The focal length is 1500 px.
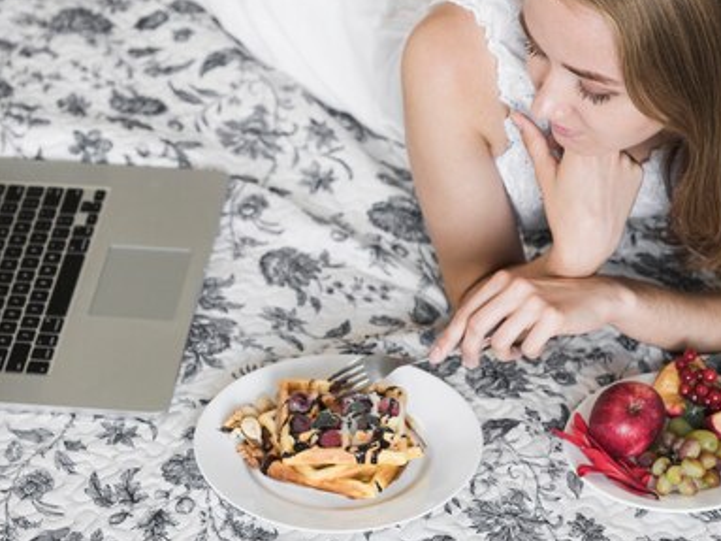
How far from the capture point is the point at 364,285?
5.45ft

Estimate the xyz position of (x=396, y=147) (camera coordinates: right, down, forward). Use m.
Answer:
(0.05, -0.15, 1.90)

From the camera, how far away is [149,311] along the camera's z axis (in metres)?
1.59

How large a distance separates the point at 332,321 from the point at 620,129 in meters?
0.37

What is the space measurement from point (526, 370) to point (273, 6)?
64 cm

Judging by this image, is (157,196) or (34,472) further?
(157,196)

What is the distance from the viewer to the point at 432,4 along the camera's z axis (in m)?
1.72

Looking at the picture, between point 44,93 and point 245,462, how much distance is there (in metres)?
0.74

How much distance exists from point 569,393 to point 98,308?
504mm

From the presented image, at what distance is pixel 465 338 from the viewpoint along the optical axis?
1.49 meters

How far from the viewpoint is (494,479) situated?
4.56 ft

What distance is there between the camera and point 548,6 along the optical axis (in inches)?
54.8

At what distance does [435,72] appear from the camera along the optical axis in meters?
1.64

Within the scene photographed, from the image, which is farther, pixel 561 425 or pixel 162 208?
pixel 162 208

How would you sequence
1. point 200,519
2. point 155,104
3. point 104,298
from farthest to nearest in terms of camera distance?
1. point 155,104
2. point 104,298
3. point 200,519

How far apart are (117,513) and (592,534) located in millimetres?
431

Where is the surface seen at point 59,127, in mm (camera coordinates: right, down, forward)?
(-371, -176, 1835)

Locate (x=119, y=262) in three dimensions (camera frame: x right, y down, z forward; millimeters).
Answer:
(-267, -8, 1655)

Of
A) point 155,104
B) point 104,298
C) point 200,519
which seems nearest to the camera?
point 200,519

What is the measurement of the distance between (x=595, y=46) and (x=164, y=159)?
0.63 meters

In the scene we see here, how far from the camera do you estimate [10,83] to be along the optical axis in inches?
75.9

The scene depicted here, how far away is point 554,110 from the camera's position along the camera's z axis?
144 centimetres
